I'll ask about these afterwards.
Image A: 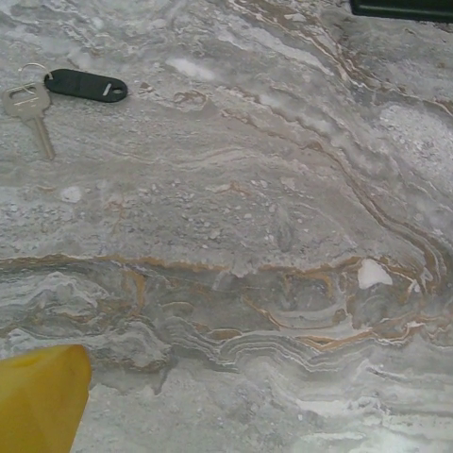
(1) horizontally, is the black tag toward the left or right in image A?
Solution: Left
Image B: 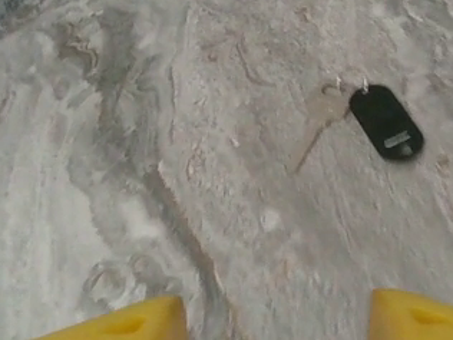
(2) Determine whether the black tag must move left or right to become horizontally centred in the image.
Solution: Left
